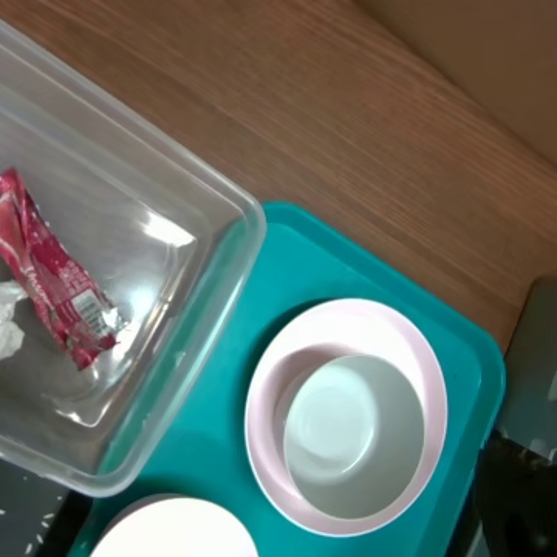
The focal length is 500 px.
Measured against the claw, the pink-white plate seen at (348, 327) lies right.
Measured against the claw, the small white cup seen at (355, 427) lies right.
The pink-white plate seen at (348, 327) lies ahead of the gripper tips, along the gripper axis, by 28.6cm.
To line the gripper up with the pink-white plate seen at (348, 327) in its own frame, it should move 9.0cm to the right and 14.5cm down.
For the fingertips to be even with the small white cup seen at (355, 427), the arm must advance 25.3cm.
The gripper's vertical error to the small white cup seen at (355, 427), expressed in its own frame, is 22.4cm down.
